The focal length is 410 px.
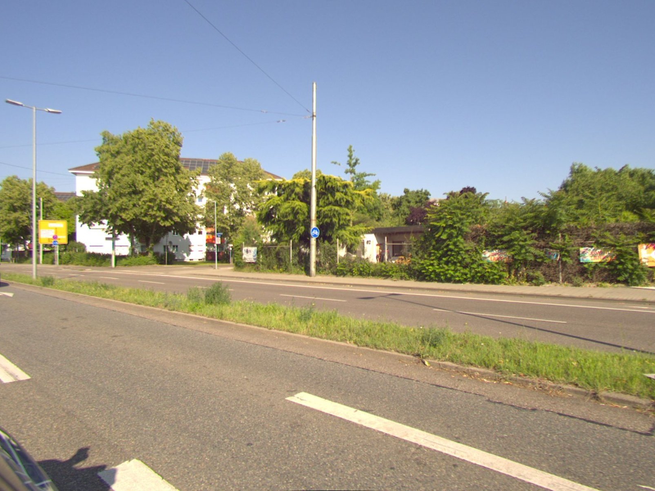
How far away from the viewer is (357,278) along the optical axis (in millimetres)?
21446

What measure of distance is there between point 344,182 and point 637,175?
36271mm

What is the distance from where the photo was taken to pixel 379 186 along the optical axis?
4207cm

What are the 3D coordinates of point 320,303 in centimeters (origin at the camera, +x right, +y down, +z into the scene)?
(-18, 156, 1137)

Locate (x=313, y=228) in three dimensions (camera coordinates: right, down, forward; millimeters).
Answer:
(-780, -962, 23211)

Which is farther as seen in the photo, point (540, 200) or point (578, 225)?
point (540, 200)

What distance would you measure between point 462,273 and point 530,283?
274 cm

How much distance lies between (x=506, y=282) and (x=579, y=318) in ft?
28.5

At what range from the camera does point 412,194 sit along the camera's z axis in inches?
2298

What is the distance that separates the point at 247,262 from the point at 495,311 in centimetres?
2128

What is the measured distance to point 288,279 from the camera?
74.3ft

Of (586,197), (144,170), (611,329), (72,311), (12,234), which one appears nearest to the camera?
(611,329)

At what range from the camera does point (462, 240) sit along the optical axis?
1800 cm

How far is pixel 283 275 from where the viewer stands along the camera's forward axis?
24.3 meters

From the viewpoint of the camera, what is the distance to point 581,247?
15.9m

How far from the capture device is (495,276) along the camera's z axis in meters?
17.2

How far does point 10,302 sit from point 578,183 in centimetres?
4086

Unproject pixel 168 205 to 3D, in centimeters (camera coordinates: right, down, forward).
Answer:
(-1590, -395, 4125)

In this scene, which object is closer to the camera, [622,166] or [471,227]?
[471,227]

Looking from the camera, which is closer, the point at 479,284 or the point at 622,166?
the point at 479,284

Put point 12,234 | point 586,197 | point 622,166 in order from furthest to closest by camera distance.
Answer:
1. point 12,234
2. point 622,166
3. point 586,197

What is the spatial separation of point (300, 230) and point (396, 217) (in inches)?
1344

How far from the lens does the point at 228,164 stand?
178 feet
